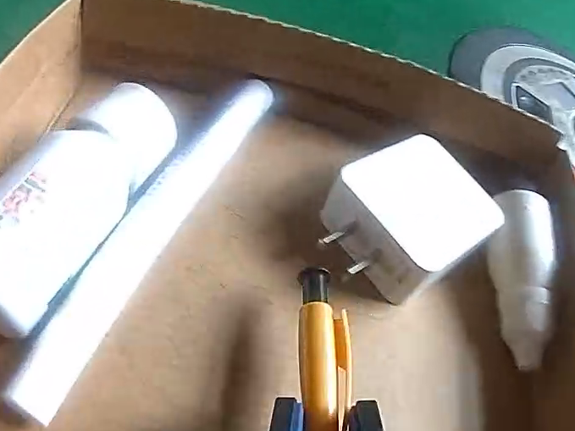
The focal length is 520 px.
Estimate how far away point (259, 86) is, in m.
0.188
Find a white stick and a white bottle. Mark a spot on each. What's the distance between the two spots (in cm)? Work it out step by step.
White stick: pixel (72, 335), depth ≈ 12.4 cm
White bottle: pixel (24, 240), depth ≈ 11.8 cm
Gap in the image plane ≈ 2.7 cm
Depth gap = 12.4 - 11.8 = 0.6 cm
Distance = √(gap in the image plane² + depth gap²) = √(2.7² + 0.6²) = 2.8 cm
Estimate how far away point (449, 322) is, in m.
0.178
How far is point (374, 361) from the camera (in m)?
0.161
